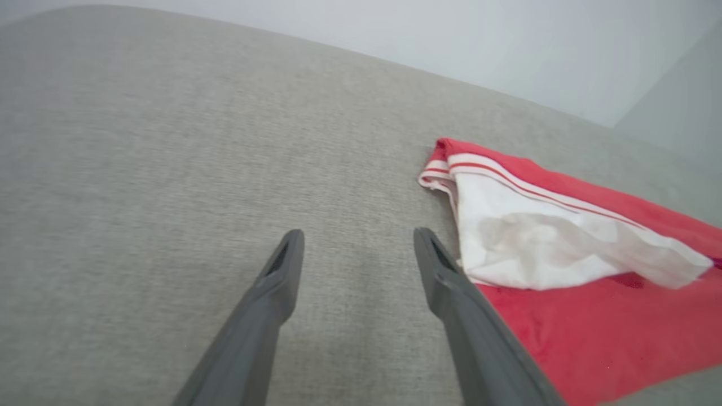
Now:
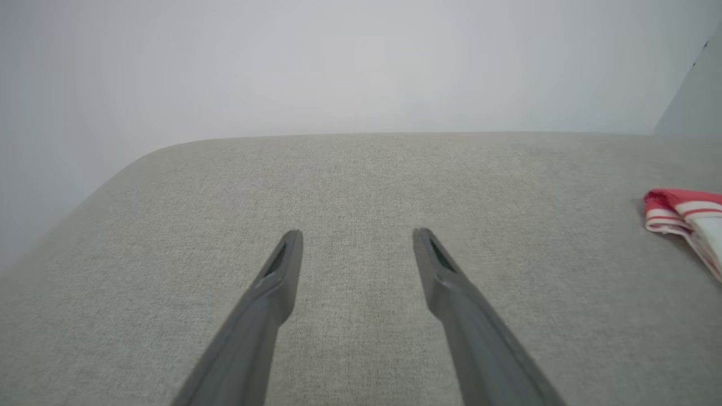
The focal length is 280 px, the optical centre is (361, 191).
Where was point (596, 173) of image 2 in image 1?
[569, 147]
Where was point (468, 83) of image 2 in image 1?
[464, 26]
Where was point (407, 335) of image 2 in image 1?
[365, 270]
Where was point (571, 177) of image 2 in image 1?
[546, 146]
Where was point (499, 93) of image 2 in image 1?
[490, 49]
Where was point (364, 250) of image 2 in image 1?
[328, 171]
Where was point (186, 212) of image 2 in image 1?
[101, 82]
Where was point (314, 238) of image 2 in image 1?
[269, 147]
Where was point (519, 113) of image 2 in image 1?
[501, 76]
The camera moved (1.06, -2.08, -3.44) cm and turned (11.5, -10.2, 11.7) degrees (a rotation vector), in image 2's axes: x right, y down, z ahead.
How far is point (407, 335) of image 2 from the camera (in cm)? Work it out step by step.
In image 1: (365, 270)
Lens distortion: small
Without the rotation = (365, 270) rotated by (-11.5, 10.2, -11.7) degrees = (442, 330)
Shift in x = 442 - 407 = 35 px
Pixels from centre = 442 - 361 = 81 px
Depth = (focal length * move right - pixels from centre * move ahead) / shift = (280 * 1.06 - 81 * (-3.44)) / 35 = (296.8 - (-278.64)) / 35 = 575.44 / 35 = 16.4 cm
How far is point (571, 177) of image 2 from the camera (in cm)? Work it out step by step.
In image 1: (546, 146)
Lens distortion: small
Without the rotation = (546, 146) rotated by (-11.5, 10.2, -11.7) degrees = (611, 154)
Shift in x = 611 - 571 = 40 px
Pixels from centre = 611 - 361 = 250 px
Depth = (focal length * move right - pixels from centre * move ahead) / shift = (280 * 1.06 - 250 * (-3.44)) / 40 = (296.8 - (-860)) / 40 = 1156.8 / 40 = 28.9 cm
